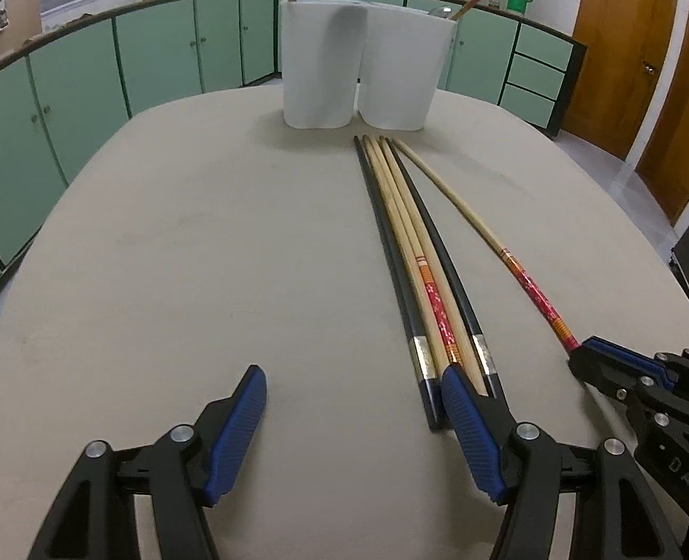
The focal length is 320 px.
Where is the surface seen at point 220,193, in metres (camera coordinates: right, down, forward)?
(-0.084, -0.059, 0.201)

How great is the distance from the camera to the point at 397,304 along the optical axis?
15.0cm

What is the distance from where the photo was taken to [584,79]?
1.63 metres

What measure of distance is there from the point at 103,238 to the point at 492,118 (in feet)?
1.44

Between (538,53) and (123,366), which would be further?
(538,53)

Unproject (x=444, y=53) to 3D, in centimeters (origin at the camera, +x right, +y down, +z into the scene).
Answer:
(8.7, -20.3, 22.4)

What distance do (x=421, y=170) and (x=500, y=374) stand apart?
0.17 m

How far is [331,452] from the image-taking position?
10.5cm

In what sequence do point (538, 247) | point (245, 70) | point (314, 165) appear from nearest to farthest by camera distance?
1. point (538, 247)
2. point (314, 165)
3. point (245, 70)

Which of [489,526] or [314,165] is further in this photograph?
[314,165]

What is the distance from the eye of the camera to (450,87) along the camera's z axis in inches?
70.47

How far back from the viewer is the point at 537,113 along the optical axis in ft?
5.42

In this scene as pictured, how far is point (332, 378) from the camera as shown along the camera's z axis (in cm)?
12.5

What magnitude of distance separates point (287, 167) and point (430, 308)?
147 mm

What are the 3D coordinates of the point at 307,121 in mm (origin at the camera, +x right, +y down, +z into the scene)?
(-34, -143, 264)

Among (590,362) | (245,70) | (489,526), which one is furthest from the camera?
(245,70)

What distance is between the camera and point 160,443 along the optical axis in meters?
0.07

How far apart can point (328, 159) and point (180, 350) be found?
0.17m

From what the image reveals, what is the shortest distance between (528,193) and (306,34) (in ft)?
0.73

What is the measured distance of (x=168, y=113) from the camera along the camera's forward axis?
1.006ft

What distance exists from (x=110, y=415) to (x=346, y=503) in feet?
0.34

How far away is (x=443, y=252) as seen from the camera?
0.563 feet

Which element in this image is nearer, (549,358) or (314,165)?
(549,358)
